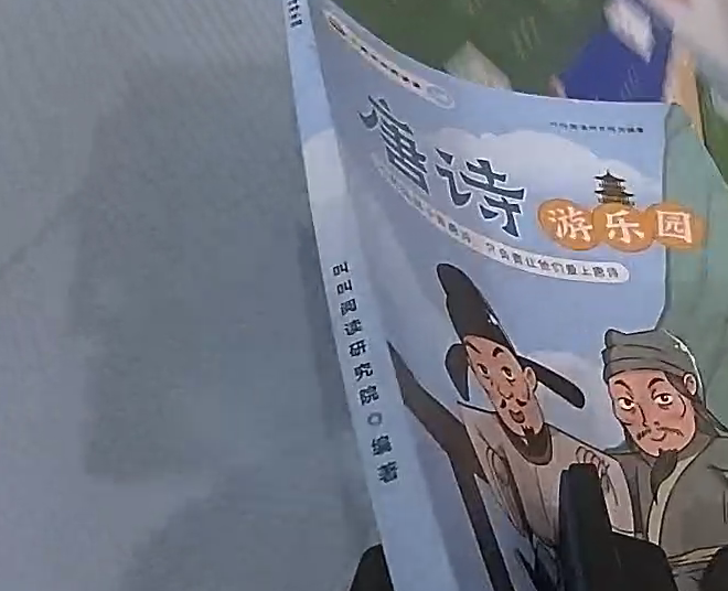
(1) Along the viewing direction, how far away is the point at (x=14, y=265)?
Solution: 0.204 m
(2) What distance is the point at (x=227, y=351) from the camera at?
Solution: 0.233 m
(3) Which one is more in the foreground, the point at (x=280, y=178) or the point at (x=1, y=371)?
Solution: The point at (x=1, y=371)
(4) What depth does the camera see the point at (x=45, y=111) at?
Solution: 0.224 m
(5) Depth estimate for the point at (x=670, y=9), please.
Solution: 0.535 m
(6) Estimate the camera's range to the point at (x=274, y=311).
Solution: 0.246 m
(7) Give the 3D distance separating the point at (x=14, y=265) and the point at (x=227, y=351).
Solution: 0.080 m
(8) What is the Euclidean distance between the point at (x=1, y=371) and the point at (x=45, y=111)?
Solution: 0.094 m
